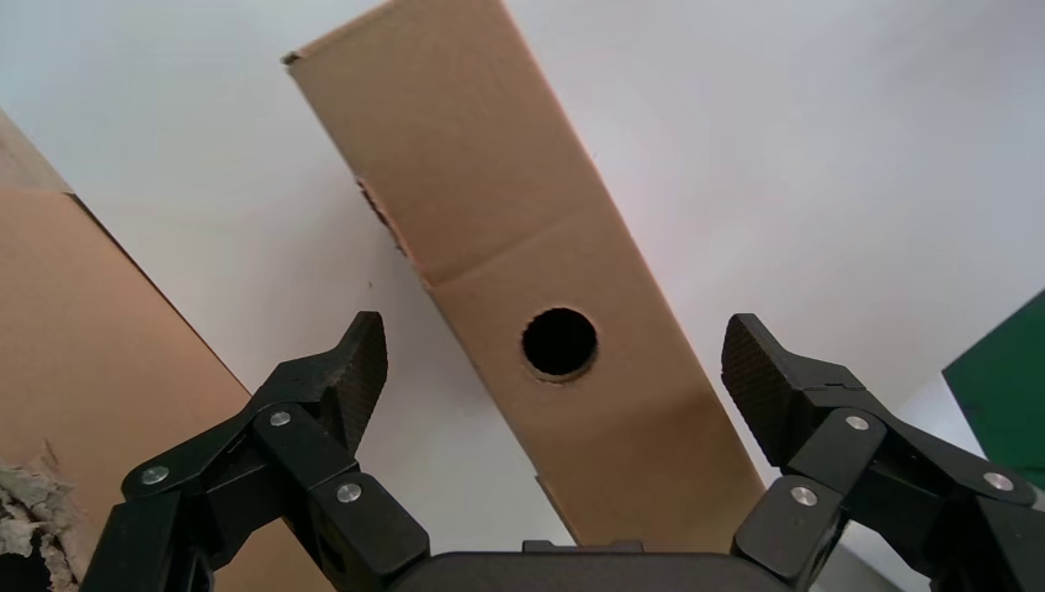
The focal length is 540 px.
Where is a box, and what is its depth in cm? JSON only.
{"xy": [423, 85], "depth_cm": 11.9}
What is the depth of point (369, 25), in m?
0.115
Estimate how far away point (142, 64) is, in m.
0.262
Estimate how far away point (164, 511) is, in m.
0.084
